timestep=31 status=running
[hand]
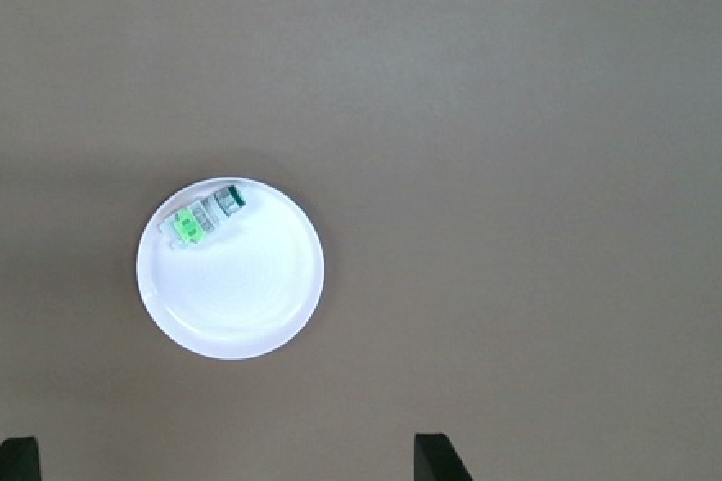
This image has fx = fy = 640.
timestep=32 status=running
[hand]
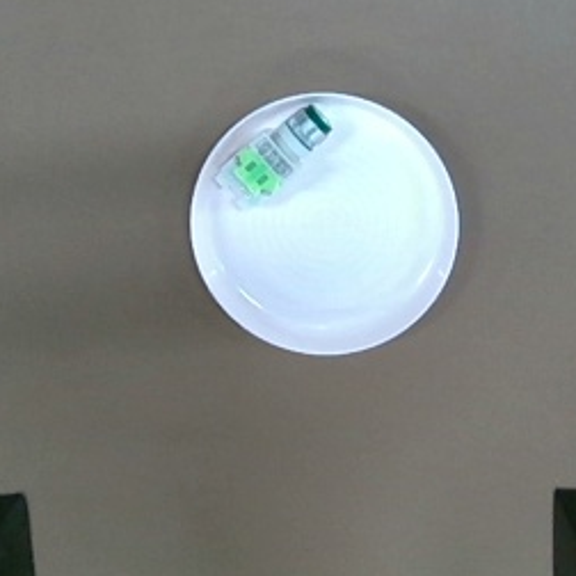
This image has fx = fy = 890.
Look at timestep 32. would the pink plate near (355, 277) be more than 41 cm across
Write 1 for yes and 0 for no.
0

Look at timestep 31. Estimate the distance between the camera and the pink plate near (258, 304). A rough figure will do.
Around 64 cm.

